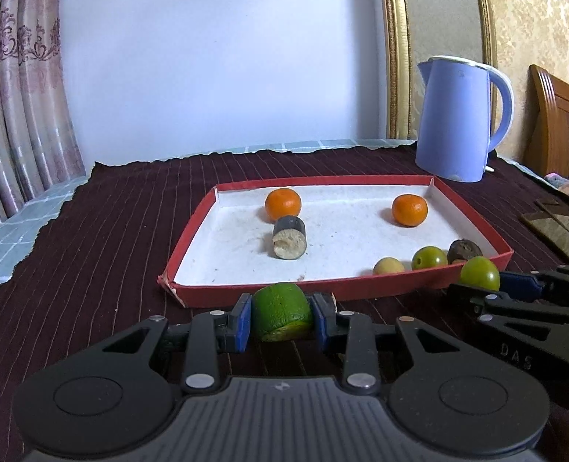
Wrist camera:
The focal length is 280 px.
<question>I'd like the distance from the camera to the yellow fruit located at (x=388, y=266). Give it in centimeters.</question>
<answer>21.7</answer>
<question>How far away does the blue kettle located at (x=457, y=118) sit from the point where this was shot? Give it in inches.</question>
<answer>15.5</answer>
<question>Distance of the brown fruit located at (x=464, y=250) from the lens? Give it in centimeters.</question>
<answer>22.6</answer>
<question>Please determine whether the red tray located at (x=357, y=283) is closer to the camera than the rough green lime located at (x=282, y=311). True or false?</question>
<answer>false</answer>
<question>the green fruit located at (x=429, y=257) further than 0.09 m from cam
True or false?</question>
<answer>true</answer>
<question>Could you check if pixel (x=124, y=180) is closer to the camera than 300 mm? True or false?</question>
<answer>false</answer>
